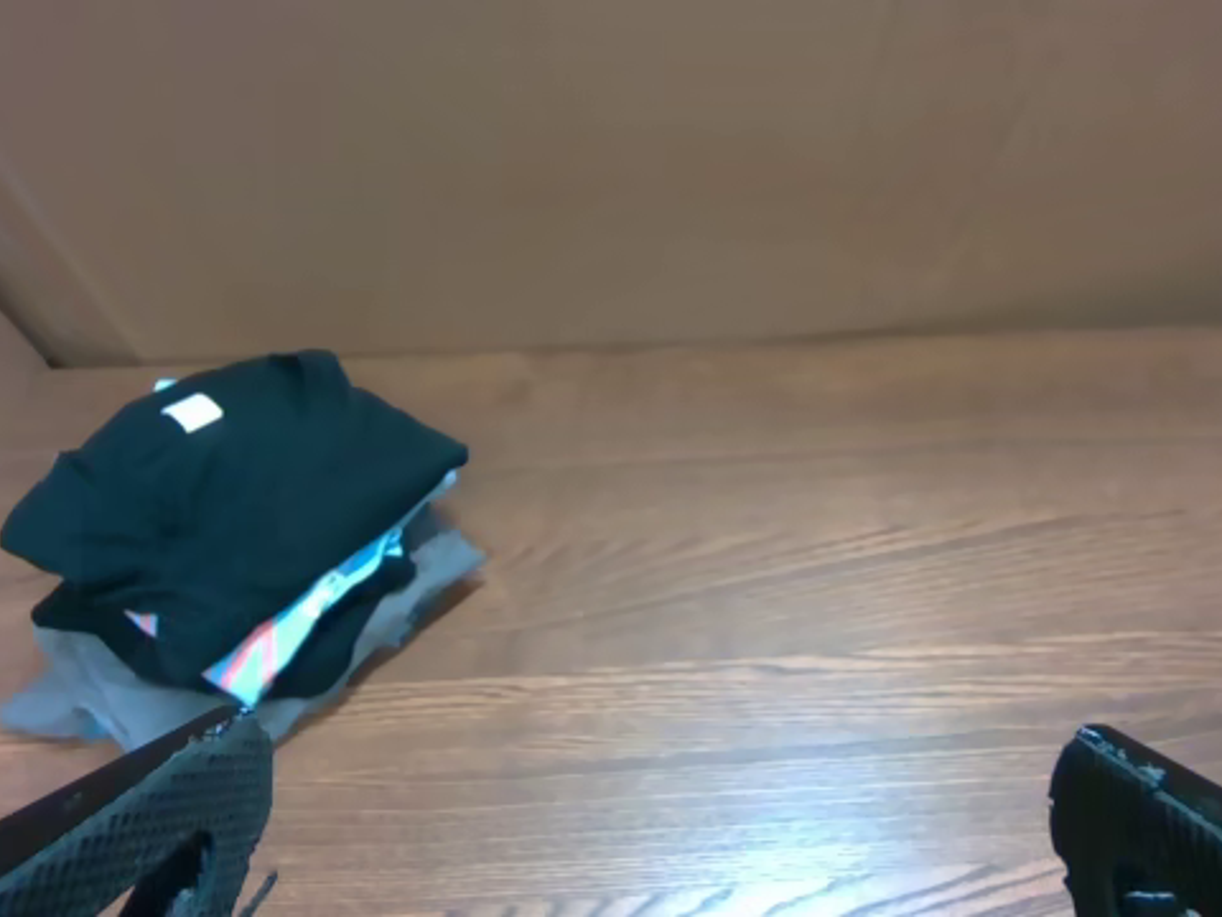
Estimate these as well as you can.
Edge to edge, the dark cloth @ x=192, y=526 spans 0.254m.
